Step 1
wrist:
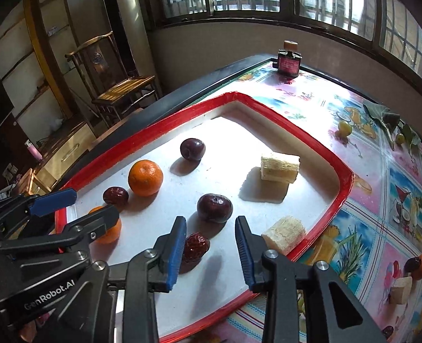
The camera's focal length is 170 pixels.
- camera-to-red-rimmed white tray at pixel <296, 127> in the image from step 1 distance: 0.177m
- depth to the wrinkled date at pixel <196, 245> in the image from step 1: 0.121m
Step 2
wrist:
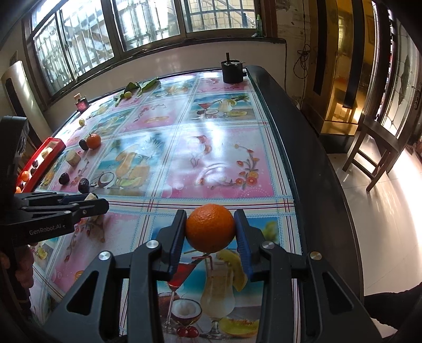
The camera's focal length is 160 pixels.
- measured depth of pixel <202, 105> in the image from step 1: 0.222m
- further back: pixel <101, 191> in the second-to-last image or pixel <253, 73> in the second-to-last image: pixel <253, 73> in the second-to-last image
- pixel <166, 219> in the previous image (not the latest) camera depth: 0.153m
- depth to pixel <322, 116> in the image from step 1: 0.235m
